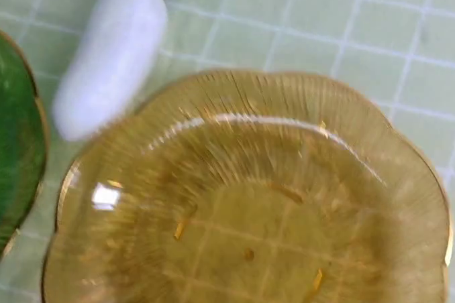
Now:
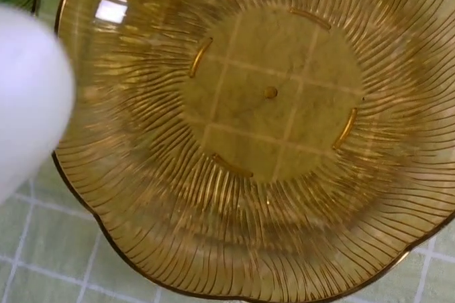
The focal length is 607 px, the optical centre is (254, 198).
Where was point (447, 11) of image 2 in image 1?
[399, 193]
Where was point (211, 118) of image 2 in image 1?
[192, 275]
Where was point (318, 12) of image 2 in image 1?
[291, 188]
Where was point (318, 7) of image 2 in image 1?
[292, 184]
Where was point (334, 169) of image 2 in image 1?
out of view
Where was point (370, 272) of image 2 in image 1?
out of view
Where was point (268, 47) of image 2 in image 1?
[246, 215]
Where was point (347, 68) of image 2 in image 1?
[315, 235]
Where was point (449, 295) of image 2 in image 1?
out of view
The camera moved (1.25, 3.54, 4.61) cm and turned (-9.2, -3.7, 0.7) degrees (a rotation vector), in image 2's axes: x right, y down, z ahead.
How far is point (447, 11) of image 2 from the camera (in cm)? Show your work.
In image 1: (399, 193)
Lens distortion: small
With the camera's turn undone = (399, 193) rotated by (9.2, 3.7, -0.7) degrees = (443, 91)
Parallax in y = 91 − 11 = 80 px
Pixels from centre = 91 − 198 = -107 px
Depth = (focal length × move down − pixels from centre × move ahead) ÷ parallax = (607 × 3.54 − (-107) × 4.61) ÷ 80 = (2148.78 − (-493.27)) ÷ 80 = 2642.05 ÷ 80 = 33.0 cm
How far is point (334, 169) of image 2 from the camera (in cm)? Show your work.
In image 1: out of view, so can't triangulate
Estimated depth ≈ 35.4 cm
